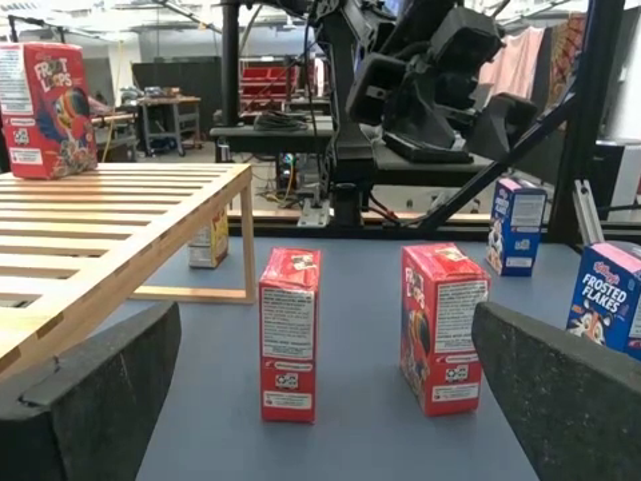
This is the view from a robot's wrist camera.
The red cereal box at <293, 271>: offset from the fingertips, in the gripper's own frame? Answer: left: 8 millimeters, then down: 71 millimeters, then forward: 193 millimeters
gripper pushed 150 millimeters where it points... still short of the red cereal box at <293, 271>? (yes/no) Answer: yes
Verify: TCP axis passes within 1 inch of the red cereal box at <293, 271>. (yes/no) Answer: no
